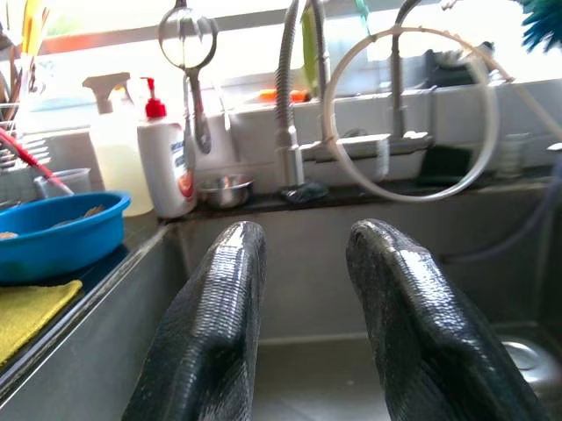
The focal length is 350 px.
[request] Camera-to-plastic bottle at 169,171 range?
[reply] about 47.4 cm
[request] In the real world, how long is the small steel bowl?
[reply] about 8.0 cm
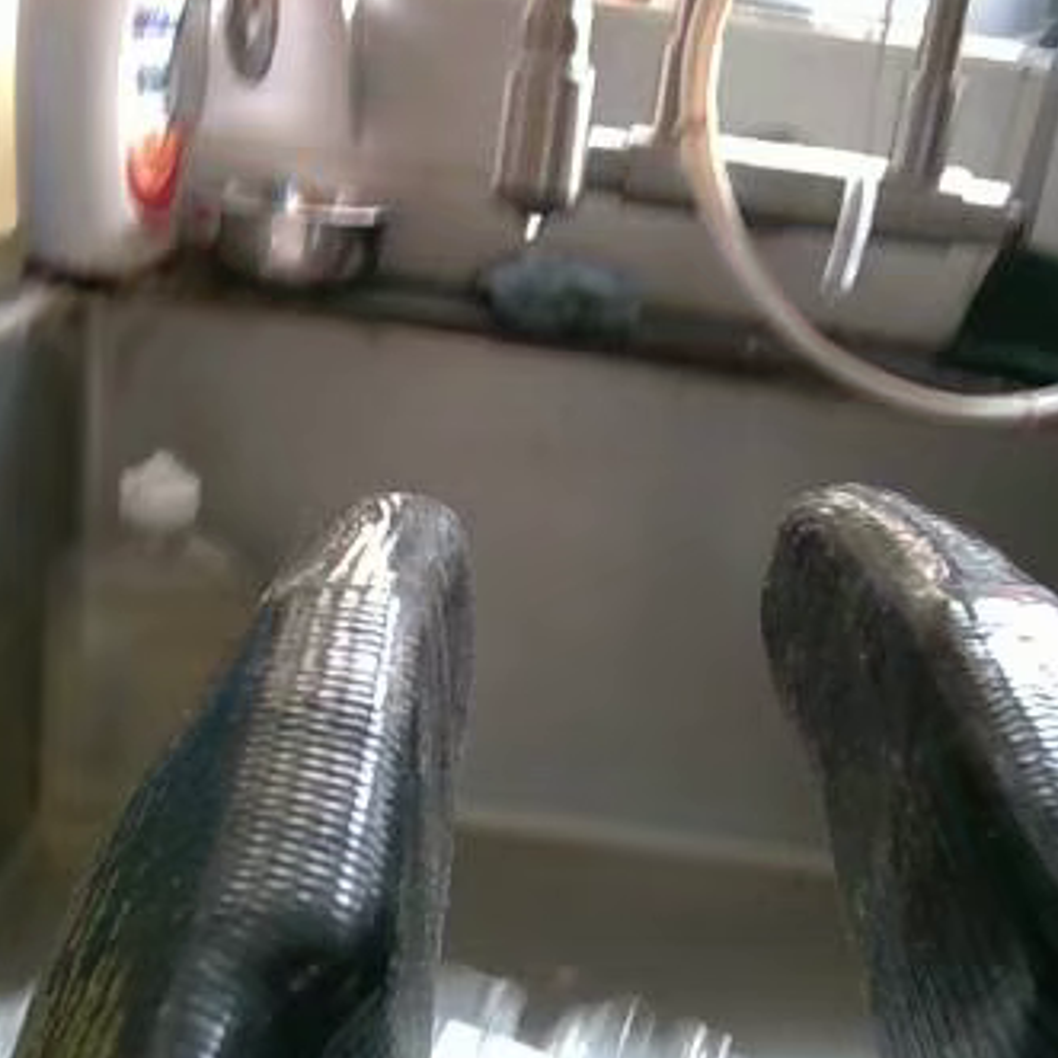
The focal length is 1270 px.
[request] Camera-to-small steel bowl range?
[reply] about 50.8 cm
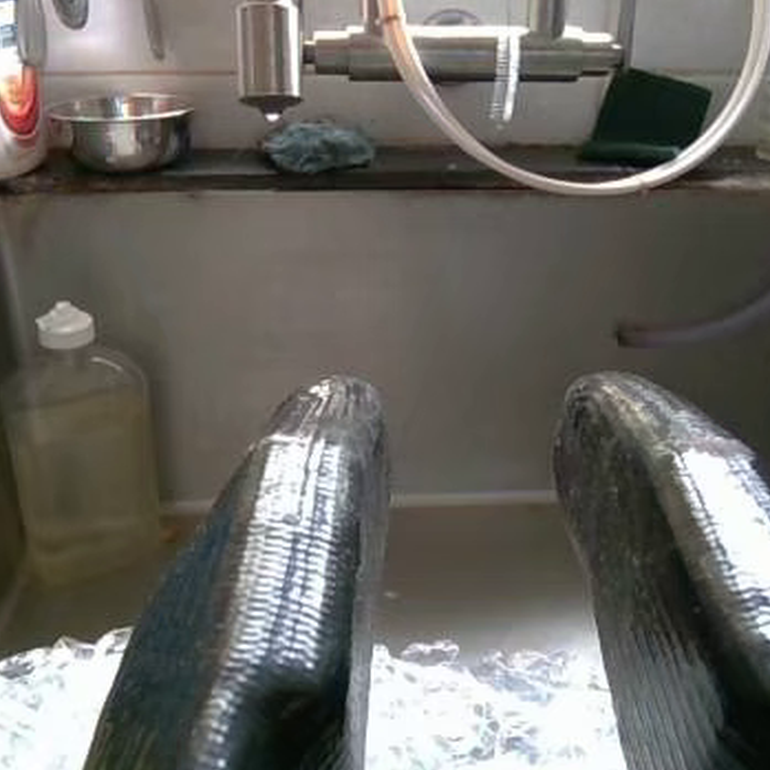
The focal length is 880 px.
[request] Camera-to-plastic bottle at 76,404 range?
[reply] about 48.9 cm
